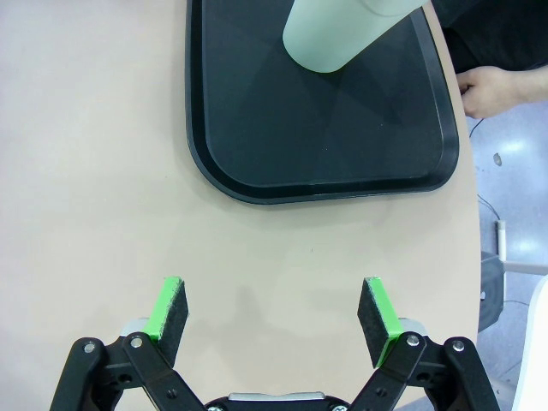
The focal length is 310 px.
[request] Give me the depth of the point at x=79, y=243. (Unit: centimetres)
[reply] Approx. 21.6 centimetres
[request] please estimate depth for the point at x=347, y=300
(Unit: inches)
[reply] Approx. 10.5 inches
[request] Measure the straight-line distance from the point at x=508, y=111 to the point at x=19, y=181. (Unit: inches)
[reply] Approx. 88.4 inches
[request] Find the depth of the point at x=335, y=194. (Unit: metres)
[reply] Approx. 0.255 metres
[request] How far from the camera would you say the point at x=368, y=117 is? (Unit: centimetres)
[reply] Approx. 27.6 centimetres
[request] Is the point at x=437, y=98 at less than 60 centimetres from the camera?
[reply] Yep
